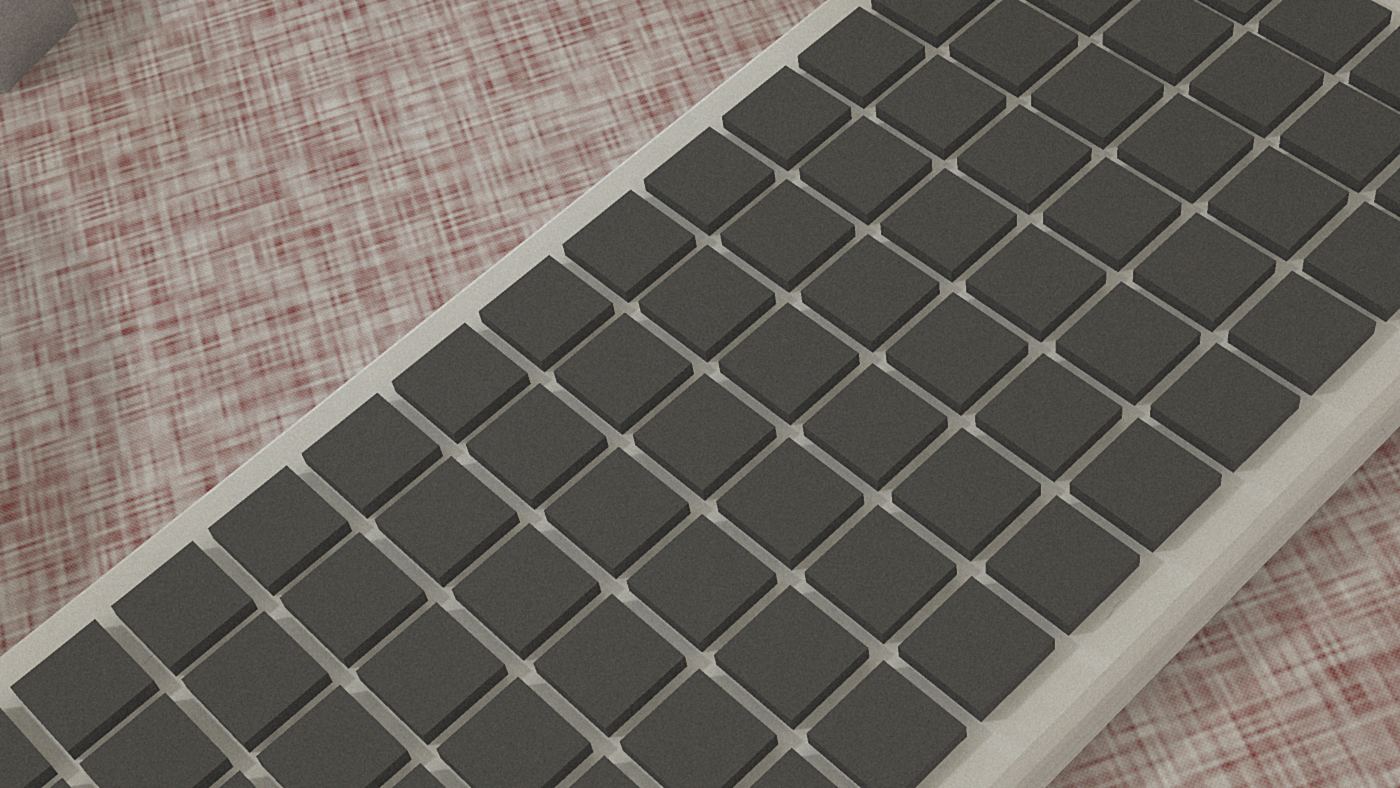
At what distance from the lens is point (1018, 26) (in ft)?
1.281

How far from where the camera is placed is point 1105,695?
317mm

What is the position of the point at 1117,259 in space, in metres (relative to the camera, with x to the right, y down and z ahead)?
(0.068, -0.022, 0.357)

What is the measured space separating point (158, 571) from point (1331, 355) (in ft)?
0.607

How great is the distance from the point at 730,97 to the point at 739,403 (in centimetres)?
7.0

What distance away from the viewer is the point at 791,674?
319mm

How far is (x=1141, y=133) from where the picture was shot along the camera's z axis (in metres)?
0.372

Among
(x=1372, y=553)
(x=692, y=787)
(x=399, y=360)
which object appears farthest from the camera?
(x=399, y=360)

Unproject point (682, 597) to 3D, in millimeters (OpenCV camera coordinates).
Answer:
(-3, 30, 329)

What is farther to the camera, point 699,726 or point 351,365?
point 351,365

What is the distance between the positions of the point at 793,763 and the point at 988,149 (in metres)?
0.118

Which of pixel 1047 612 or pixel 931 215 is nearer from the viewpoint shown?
pixel 1047 612

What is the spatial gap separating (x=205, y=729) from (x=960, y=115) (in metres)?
0.162

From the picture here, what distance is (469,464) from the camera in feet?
1.156

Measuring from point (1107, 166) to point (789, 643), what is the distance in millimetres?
104

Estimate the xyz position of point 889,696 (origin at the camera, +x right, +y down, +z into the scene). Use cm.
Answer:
(2.7, 4.3, 31.5)

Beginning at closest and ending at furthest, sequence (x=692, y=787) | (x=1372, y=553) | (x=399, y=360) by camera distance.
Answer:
(x=692, y=787) → (x=1372, y=553) → (x=399, y=360)

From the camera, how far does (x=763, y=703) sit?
320 millimetres

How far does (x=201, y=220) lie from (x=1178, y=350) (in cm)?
18.2

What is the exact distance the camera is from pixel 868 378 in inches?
13.74

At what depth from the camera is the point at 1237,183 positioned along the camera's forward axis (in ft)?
1.192

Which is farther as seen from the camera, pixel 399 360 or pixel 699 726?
pixel 399 360

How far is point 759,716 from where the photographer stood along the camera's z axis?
1.048ft
